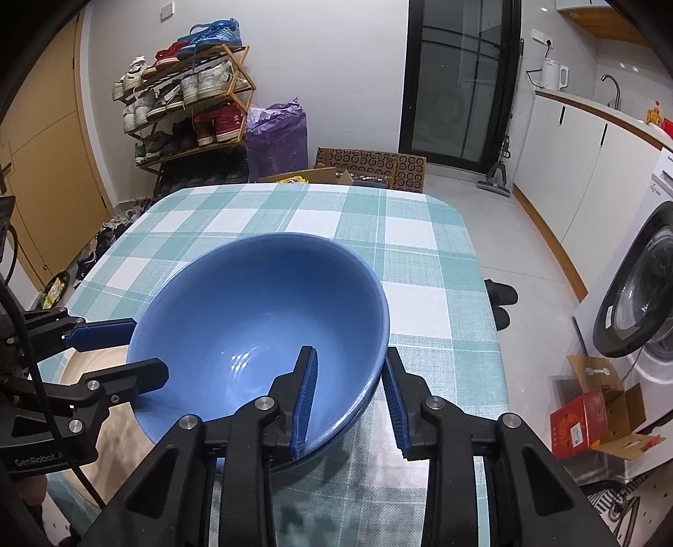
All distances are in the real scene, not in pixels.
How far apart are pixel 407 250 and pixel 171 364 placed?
0.311 metres

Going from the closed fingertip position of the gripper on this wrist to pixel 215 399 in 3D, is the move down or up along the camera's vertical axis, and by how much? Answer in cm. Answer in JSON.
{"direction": "down", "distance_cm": 4.6}

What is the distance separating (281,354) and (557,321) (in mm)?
1104

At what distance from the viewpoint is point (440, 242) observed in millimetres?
367

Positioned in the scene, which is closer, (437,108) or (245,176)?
(245,176)

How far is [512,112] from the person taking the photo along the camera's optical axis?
117.6cm

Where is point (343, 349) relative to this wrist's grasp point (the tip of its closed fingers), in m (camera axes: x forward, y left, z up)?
(0.041, 0.005, -0.003)

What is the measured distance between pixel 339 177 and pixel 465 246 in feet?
2.419

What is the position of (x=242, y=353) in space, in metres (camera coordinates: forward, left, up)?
(0.198, 0.089, -0.052)

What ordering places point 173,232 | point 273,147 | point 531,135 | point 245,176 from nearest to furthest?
point 173,232, point 273,147, point 245,176, point 531,135

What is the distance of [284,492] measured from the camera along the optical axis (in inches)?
5.95

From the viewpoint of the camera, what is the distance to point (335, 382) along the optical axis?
161 mm

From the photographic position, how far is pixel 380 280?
31.0cm

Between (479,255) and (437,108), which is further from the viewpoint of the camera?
(437,108)

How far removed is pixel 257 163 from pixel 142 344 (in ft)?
2.965

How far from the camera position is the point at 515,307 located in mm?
859

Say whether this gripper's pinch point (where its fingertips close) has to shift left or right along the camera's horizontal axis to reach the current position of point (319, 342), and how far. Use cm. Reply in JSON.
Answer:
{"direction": "left", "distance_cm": 2.3}

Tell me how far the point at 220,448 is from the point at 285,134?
3.216ft

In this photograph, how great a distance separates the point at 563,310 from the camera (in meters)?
0.845

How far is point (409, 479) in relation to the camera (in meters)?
0.160

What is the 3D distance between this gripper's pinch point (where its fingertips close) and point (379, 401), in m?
0.103

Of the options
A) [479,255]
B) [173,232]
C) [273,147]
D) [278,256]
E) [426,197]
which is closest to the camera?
[278,256]

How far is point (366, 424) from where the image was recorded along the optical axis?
195 mm

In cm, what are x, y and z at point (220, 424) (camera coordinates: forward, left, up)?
(7.0, 4.3, -4.5)

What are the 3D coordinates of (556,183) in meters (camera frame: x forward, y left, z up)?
(1.024, -1.190, 0.616)

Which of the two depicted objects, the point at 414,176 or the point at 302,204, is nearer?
the point at 302,204

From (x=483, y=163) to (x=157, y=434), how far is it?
81.91 inches
